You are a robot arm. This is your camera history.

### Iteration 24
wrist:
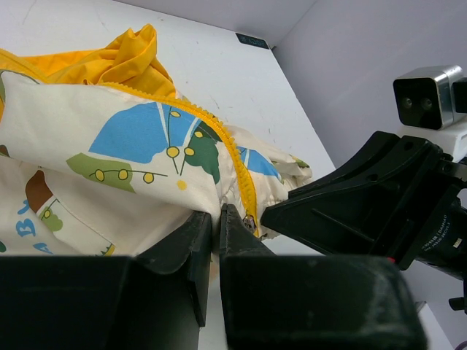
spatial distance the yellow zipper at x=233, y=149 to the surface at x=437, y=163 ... 140 mm
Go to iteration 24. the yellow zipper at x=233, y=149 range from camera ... 155 mm
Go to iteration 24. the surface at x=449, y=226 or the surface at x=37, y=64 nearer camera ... The surface at x=449, y=226

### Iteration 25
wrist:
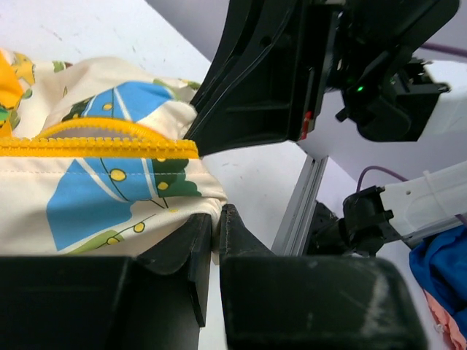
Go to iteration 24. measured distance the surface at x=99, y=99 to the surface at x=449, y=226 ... 244 mm
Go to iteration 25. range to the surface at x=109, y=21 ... 527 mm

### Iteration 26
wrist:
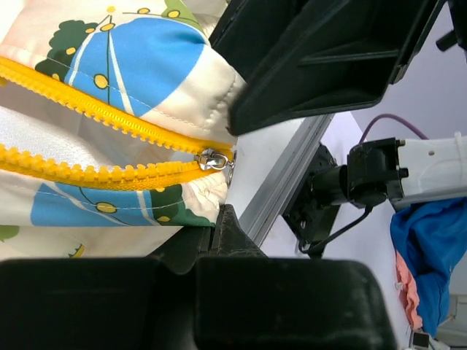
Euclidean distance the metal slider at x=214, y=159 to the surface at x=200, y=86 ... 29 mm
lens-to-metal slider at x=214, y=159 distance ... 118 mm
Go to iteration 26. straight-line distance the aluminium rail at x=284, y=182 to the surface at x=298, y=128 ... 128 mm
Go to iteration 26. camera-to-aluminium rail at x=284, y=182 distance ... 455 mm

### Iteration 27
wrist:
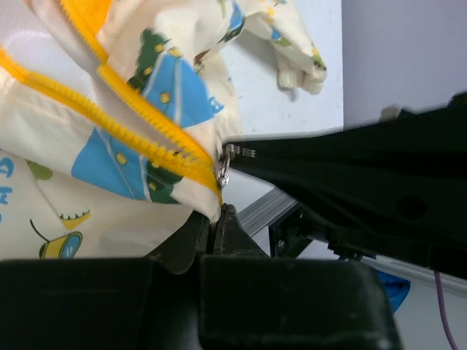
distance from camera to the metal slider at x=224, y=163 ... 128 mm
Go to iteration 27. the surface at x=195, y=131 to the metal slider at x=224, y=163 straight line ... 19 mm
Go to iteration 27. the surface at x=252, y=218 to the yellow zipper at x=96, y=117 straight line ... 328 mm
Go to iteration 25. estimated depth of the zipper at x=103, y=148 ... 126 mm
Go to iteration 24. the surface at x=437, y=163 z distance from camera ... 188 mm
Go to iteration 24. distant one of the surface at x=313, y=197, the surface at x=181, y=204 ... The surface at x=313, y=197
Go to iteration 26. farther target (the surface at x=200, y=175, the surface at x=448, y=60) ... The surface at x=448, y=60
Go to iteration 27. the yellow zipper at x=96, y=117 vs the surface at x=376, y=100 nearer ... The yellow zipper at x=96, y=117
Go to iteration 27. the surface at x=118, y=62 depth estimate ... 144 mm
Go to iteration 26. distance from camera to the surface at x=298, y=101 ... 123 mm
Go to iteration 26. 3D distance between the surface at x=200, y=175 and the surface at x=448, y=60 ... 639 mm
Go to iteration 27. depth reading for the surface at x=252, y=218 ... 440 mm
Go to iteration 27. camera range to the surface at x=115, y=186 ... 145 mm
